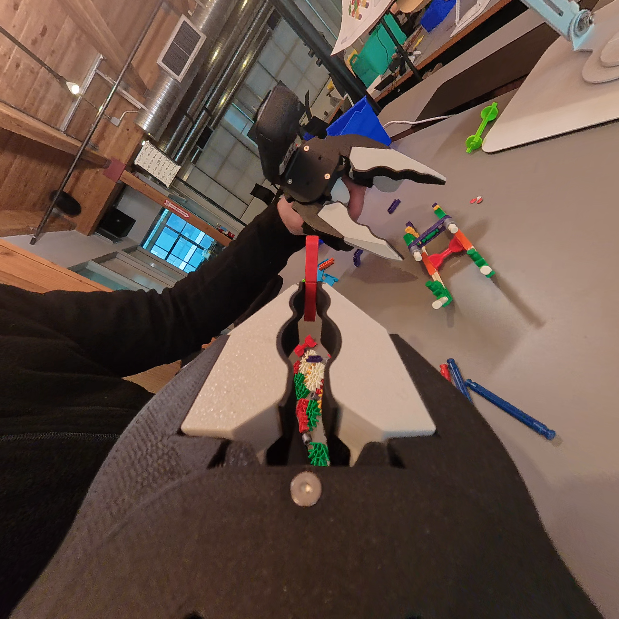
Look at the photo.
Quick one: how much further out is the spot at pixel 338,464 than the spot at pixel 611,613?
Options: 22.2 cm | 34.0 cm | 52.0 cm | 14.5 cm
14.5 cm
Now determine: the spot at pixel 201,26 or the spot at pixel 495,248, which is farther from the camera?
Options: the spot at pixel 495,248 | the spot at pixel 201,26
the spot at pixel 201,26
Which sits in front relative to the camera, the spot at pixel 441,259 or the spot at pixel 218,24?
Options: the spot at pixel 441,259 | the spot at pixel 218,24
the spot at pixel 441,259
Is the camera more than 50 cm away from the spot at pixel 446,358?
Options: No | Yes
No
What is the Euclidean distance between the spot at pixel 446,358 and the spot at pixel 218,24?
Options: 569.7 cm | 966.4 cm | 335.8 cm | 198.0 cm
569.7 cm
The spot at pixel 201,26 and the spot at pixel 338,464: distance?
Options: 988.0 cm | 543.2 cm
543.2 cm
